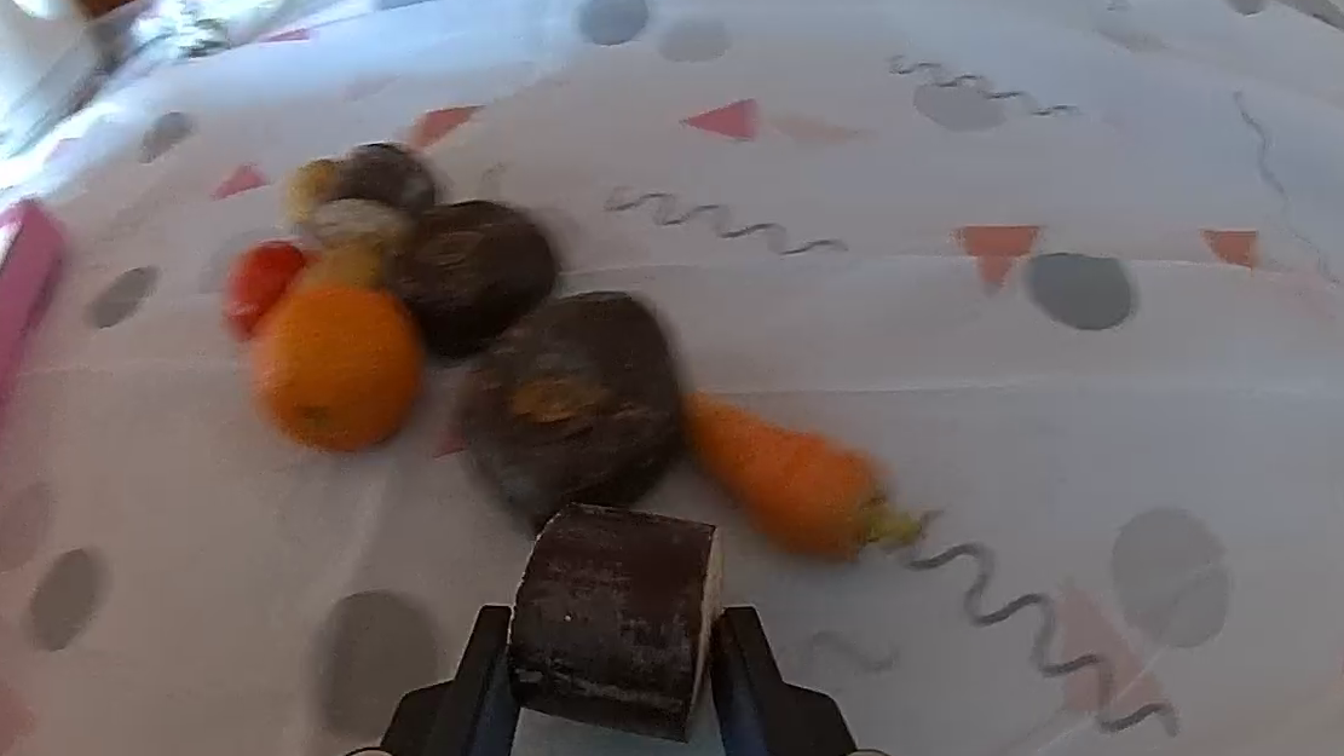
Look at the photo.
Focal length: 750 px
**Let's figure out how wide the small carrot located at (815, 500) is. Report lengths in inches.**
Something like 0.8 inches.

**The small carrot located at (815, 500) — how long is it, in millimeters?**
I'd put the small carrot located at (815, 500) at 47 millimeters.

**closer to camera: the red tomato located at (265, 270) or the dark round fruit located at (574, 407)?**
The dark round fruit.

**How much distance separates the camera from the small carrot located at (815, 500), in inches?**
Depth: 5.0 inches.

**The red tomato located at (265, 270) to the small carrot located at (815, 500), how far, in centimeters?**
Approximately 15.5 centimeters.

